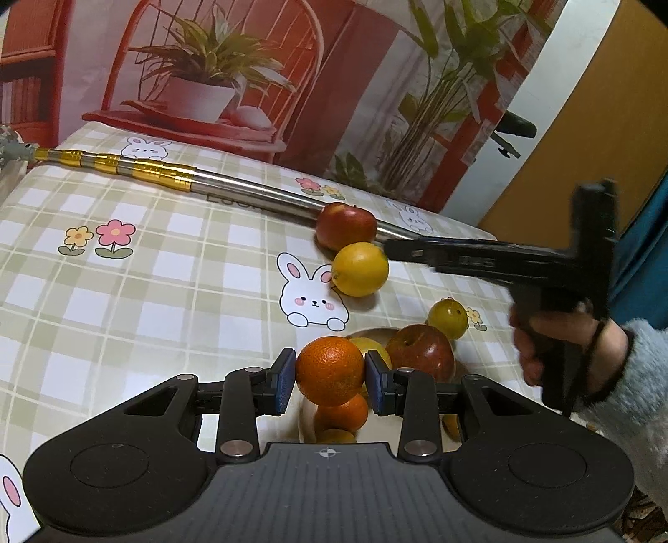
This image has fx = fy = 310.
Q: open gripper how much for the lemon?
[1] 5.8 centimetres [2] 3.9 centimetres
A: 1
Q: Please tell me whether the checked tablecloth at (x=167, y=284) or the long steel pole is farther from the camera.
[1] the long steel pole [2] the checked tablecloth
A: 1
Q: which one is more distant the lemon or the dark red apple
[1] the dark red apple [2] the lemon
A: 2
Q: How far does the camera sit from the small green-yellow fruit?
[1] 12.2 centimetres [2] 32.0 centimetres [3] 51.7 centimetres [4] 19.8 centimetres
A: 2
